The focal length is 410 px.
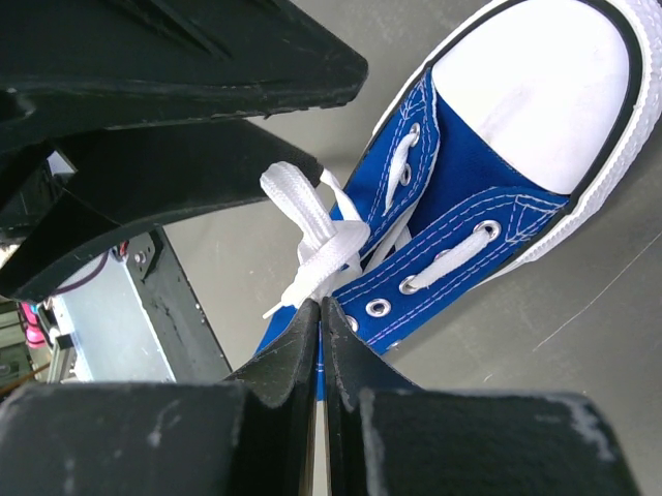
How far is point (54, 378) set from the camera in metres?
0.857

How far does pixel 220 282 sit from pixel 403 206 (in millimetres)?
243

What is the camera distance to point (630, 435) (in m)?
0.163

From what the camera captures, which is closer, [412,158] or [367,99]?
[412,158]

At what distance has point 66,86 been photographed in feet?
0.253

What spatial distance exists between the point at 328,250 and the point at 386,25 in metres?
0.133

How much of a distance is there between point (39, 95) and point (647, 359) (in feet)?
0.678

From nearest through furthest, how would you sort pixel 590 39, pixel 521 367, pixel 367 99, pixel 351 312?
pixel 590 39 → pixel 351 312 → pixel 521 367 → pixel 367 99

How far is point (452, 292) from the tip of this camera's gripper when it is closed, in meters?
0.053

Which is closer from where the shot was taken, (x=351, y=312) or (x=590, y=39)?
(x=590, y=39)

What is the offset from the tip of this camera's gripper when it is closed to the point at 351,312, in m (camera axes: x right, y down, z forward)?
(0.012, 0.004, 0.012)

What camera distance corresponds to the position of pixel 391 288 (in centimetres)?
15.5

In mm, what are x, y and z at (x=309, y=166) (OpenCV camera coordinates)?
(-8, -34, 163)

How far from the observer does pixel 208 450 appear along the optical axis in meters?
0.030

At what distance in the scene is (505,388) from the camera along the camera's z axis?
0.197 m

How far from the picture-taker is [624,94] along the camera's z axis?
114 millimetres

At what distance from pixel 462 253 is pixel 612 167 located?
0.174 feet

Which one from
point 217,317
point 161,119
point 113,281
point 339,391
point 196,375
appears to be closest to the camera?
point 339,391

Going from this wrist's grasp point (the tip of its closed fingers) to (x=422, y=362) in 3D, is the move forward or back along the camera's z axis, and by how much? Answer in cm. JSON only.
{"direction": "forward", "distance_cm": 8.0}

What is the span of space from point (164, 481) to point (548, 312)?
0.183m

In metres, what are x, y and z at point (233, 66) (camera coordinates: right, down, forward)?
(-0.022, -0.043, 0.093)

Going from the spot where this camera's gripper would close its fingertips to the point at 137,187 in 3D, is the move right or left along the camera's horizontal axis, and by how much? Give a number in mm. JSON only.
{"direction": "left", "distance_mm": 66}

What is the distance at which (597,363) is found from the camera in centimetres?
16.7

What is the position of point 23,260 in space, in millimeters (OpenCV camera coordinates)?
(-104, 3, 135)

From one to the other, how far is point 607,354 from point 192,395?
18.3 centimetres

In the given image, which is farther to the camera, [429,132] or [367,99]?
[367,99]

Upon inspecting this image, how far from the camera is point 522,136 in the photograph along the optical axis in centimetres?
13.1
